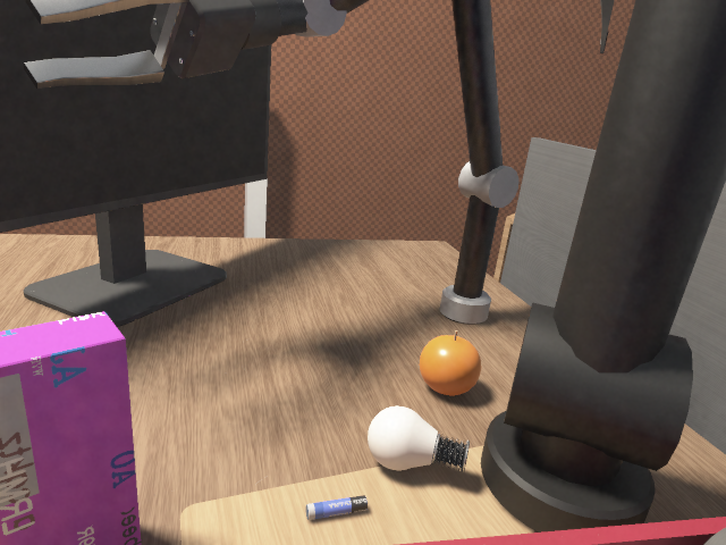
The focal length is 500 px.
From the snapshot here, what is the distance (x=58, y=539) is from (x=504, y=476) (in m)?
0.294

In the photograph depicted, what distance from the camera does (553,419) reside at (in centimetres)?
34.9

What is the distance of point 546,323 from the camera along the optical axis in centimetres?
36.1

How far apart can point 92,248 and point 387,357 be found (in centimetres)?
54.5

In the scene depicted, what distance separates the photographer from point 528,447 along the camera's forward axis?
0.391m

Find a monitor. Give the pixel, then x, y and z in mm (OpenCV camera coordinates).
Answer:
(120, 154), at (-303, -147, 622)

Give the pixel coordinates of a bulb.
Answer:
(412,442)

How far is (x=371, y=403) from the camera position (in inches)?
19.51

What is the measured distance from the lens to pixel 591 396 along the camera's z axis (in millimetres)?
334

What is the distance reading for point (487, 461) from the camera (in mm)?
402

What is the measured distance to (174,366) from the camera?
522 millimetres

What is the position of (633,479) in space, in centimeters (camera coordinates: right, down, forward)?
(20.5, 15.7, 37.8)

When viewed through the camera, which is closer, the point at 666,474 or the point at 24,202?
the point at 666,474

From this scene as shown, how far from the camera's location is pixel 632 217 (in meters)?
0.298

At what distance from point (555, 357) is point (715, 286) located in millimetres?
458

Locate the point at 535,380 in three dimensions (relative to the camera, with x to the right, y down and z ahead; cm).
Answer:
(12.0, 7.5, 34.6)

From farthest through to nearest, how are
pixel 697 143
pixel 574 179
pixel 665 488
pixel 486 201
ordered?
pixel 574 179 > pixel 486 201 > pixel 665 488 > pixel 697 143

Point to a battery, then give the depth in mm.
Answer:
(336,508), 357 mm

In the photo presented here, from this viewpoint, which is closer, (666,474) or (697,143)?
(697,143)

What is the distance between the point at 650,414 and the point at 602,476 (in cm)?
7.3
